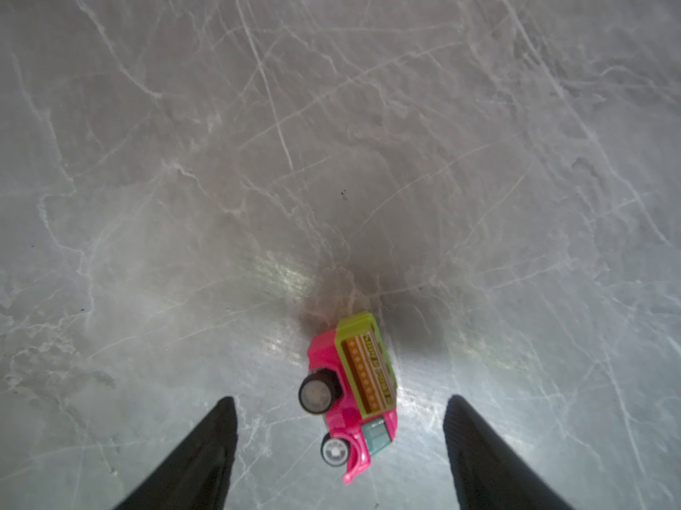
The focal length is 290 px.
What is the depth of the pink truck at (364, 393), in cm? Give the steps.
Real span ≈ 3.2 cm
Edge pixels: (312, 413), (396, 382)
Span in pixels = √((396 − 312)² + (413 − 382)²) = 90 px
Distance = focal length × real span / span in pixels = 290 × 3.2 / 90 = 10.3 cm
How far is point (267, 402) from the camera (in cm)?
13.6
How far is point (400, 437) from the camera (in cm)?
13.1
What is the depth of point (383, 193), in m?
0.120
